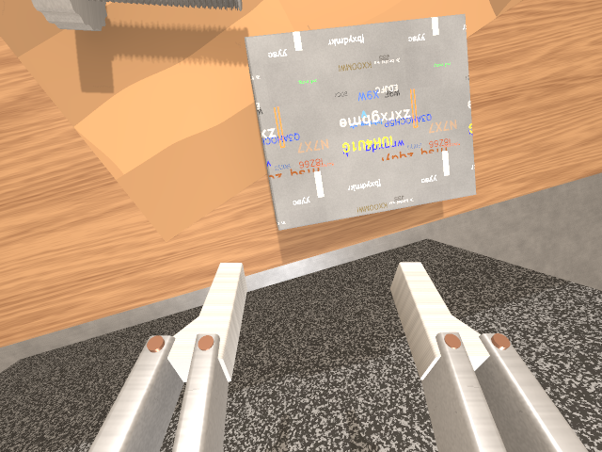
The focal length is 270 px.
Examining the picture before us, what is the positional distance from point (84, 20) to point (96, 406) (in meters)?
0.798

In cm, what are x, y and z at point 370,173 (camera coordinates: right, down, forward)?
(4.1, -3.1, 15.9)

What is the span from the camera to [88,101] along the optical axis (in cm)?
17.7

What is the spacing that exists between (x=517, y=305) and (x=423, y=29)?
0.661 m

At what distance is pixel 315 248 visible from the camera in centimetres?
21.0

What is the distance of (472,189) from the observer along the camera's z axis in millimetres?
169

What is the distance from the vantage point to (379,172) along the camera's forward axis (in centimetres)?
16.0

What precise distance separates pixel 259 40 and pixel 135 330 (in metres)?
1.156

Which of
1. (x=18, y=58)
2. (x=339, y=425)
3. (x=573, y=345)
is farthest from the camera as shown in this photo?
(x=573, y=345)

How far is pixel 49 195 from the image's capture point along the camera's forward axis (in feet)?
0.595

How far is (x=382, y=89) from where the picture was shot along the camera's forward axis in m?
0.154

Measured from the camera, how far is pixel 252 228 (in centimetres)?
20.2

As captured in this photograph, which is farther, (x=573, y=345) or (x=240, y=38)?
(x=573, y=345)

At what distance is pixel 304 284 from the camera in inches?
40.10

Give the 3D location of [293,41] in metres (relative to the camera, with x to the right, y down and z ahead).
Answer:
(-0.004, -0.099, 0.144)

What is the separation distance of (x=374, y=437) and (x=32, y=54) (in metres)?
0.544

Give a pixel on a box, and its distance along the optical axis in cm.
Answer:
(363,117), 15.4 cm

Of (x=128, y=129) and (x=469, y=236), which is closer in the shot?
(x=128, y=129)
